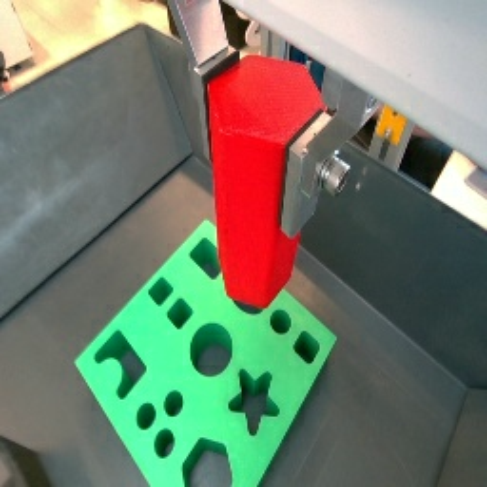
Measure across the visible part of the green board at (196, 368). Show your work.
Physical span ≈ 23.3 cm
Edges: (126, 304), (278, 442)
Apparent span = √((278 - 126)² + (442 - 304)²) = 205 px
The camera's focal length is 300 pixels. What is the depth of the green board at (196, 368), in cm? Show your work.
Distance = focal length × physical span / apparent span = 300 × 23.3 / 205 = 34.1 cm
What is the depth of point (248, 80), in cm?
12.4
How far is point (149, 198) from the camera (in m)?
0.560
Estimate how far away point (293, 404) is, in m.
0.337
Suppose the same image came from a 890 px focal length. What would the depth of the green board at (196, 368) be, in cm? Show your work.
Distance = focal length × physical span / apparent span = 890 × 23.3 / 205 = 101.2 cm
